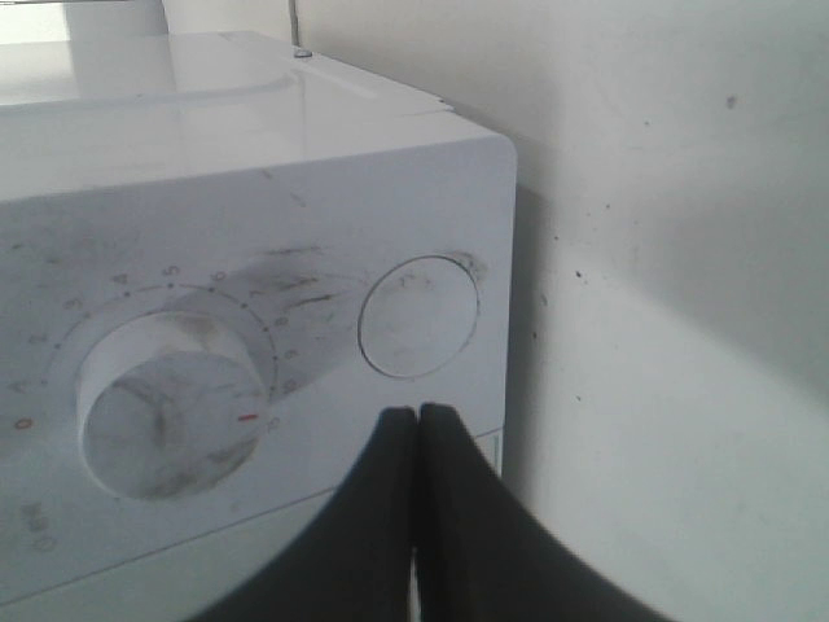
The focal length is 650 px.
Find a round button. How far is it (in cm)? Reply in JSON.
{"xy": [419, 316], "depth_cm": 17.1}
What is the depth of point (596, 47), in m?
0.159
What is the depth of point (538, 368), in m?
0.211
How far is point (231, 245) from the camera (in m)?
0.140
